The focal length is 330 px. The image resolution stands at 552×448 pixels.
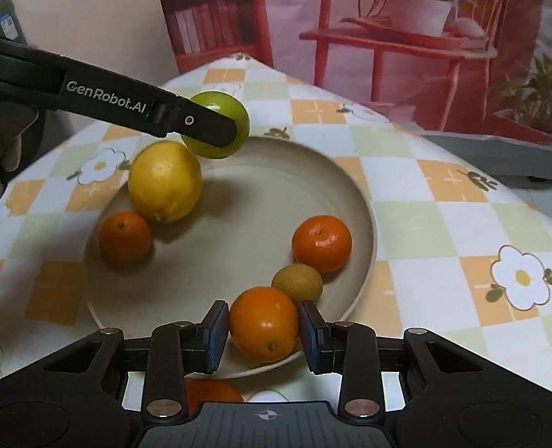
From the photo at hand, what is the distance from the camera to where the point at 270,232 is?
0.24 m

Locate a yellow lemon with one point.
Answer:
[165, 181]

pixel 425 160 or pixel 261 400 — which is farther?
pixel 425 160

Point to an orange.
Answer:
(262, 323)

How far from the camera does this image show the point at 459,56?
61.2 cm

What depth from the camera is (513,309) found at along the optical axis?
0.19 meters

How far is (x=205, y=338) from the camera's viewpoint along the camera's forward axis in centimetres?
10.1

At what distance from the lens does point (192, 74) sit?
0.44 metres

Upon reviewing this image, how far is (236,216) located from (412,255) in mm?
131

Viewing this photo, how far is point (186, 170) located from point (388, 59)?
0.62 metres

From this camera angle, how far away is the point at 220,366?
0.544ft

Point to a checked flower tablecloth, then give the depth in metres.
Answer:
[505, 232], 0.229 metres

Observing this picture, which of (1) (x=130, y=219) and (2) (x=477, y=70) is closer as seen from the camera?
(1) (x=130, y=219)

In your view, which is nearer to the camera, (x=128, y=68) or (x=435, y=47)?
(x=435, y=47)

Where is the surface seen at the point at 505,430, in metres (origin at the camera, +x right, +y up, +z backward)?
(0.043, -0.038, -0.042)

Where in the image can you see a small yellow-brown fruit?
(296, 282)

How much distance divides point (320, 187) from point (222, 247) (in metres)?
0.09

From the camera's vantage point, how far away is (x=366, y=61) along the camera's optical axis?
0.66 meters

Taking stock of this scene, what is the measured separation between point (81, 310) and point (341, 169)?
21.6cm

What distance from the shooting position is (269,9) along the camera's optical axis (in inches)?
22.50

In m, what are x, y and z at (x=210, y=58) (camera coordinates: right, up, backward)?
(-0.137, 0.358, -0.653)
